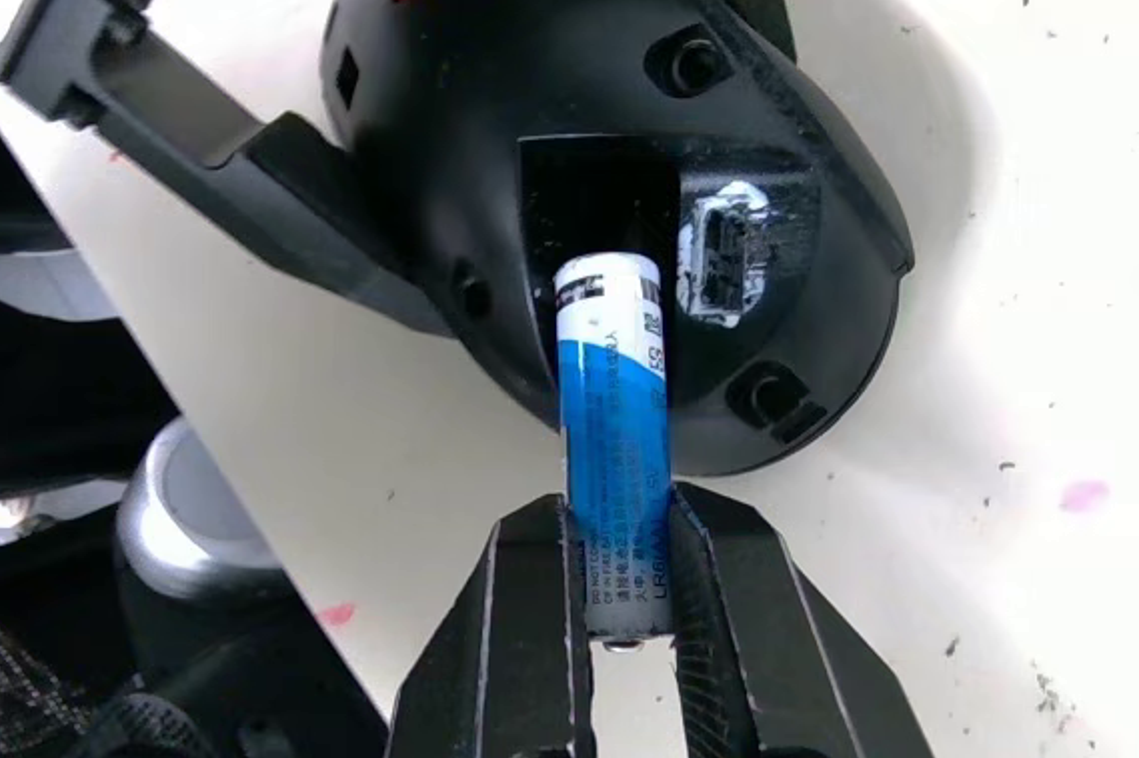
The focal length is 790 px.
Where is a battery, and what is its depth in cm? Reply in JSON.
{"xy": [611, 361], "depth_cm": 9.6}
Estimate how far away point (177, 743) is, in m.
0.261
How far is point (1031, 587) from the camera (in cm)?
11.1
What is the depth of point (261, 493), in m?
0.169
